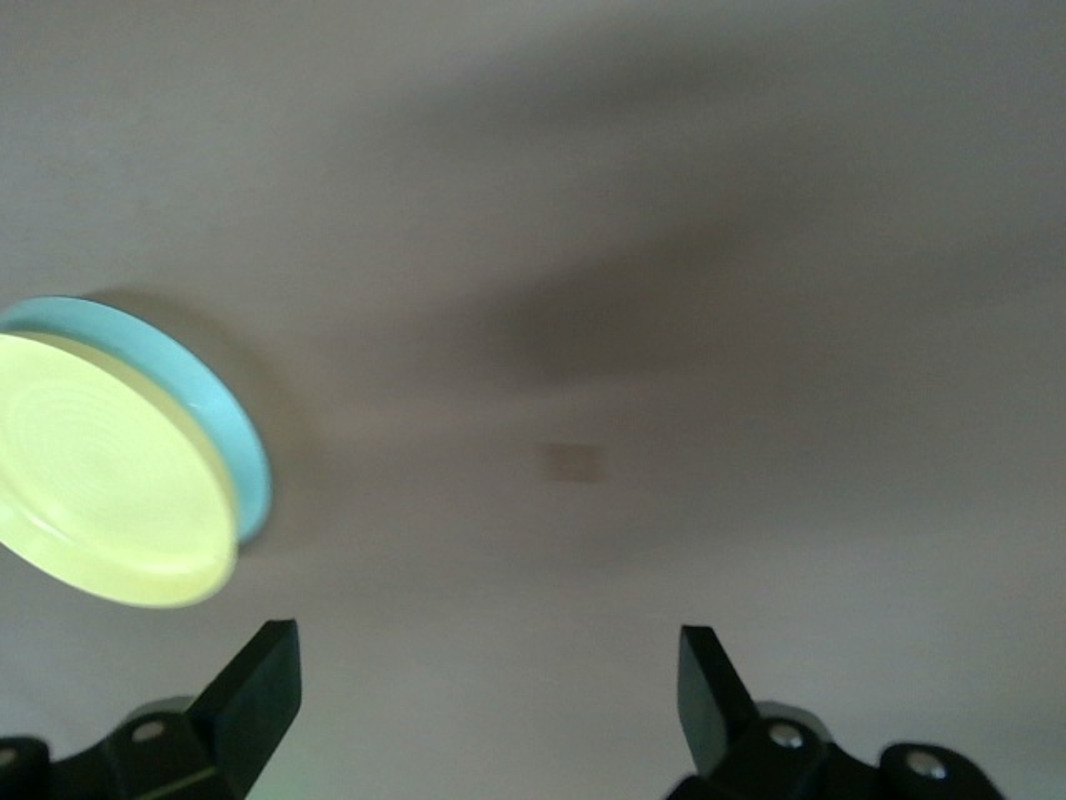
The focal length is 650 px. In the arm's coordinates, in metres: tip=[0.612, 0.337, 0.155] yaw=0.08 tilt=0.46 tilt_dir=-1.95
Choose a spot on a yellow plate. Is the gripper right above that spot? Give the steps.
Yellow plate: at (105, 502)
Spot straight below the gripper: (580, 366)
Offset right in the image ≈ -0.277 m
Offset up in the image ≈ -0.104 m
Image right, in the arm's axes = (cos(yaw), sin(yaw)) = (cos(0.08), sin(0.08)) = (0.997, 0.080)
Image up, in the arm's axes = (-sin(yaw), cos(yaw)) = (-0.080, 0.997)
Move = offset right * image right + offset up * image up = -0.277 * (0.997, 0.080) + (-0.104) * (-0.080, 0.997) = (-0.268, -0.126) m
Target = tip + move = (0.612, 0.337) + (-0.268, -0.126) = (0.344, 0.211) m
Distance to move = sqrt((-0.268)^2 + (-0.126)^2) = 0.296 m
Lined up (within 0.02 m)? 0.296 >= 0.02, so no
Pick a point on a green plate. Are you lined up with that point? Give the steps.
Green plate: at (237, 430)
Spot straight below the gripper: (580, 366)
Offset right in the image ≈ -0.184 m
Offset up in the image ≈ -0.051 m
Image right, in the arm's axes = (cos(yaw), sin(yaw)) = (cos(0.08), sin(0.08)) = (0.997, 0.080)
Image up, in the arm's axes = (-sin(yaw), cos(yaw)) = (-0.080, 0.997)
Move = offset right * image right + offset up * image up = -0.184 * (0.997, 0.080) + (-0.051) * (-0.080, 0.997) = (-0.179, -0.066) m
Target = tip + move = (0.612, 0.337) + (-0.179, -0.066) = (0.433, 0.271) m
Distance to move = sqrt((-0.179)^2 + (-0.066)^2) = 0.191 m
Lined up (within 0.02 m)? 0.191 >= 0.02, so no
